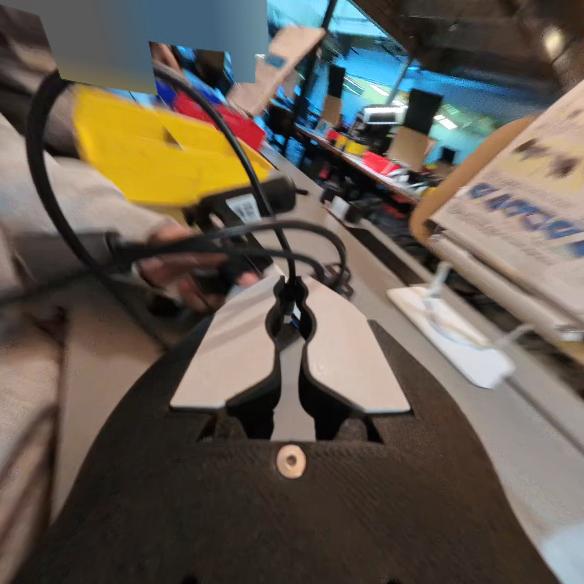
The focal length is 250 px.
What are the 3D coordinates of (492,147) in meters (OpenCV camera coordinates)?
(0.317, -0.228, 0.388)

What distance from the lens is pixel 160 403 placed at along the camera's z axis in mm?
65

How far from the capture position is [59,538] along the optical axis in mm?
43

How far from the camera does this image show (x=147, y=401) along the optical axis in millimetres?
65

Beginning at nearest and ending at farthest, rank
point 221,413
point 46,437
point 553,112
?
1. point 221,413
2. point 46,437
3. point 553,112

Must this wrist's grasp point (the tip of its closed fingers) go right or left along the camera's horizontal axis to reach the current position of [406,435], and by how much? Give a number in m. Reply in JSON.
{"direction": "right", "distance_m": 0.028}

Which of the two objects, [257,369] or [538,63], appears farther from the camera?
[538,63]

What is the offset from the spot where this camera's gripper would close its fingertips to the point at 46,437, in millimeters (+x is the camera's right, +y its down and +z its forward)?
(-162, 103, 17)

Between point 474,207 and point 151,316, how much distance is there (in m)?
0.477

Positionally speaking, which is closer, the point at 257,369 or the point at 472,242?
the point at 257,369

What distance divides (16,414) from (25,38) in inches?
37.07

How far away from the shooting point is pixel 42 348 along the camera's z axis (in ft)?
0.688

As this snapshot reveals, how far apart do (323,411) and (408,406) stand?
23mm

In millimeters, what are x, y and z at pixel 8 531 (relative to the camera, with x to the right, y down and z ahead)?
(-155, 131, 134)

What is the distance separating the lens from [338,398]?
0.221 ft

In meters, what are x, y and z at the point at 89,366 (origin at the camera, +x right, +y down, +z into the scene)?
(-0.170, 0.063, 0.206)

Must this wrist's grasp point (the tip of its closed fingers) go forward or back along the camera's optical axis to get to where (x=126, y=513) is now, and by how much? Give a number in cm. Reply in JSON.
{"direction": "back", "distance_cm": 10.3}

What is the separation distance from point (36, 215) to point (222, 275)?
0.170 m

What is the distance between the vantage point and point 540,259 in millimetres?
320

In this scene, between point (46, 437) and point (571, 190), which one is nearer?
point (46, 437)

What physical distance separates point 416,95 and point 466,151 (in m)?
4.292

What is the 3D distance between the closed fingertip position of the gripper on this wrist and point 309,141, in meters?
3.335

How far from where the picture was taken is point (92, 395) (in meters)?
0.191

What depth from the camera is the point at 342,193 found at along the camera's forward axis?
79.6 centimetres

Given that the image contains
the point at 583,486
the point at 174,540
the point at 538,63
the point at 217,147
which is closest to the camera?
the point at 174,540

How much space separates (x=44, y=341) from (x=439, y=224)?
1.716ft

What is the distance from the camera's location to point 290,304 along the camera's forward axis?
0.142 meters
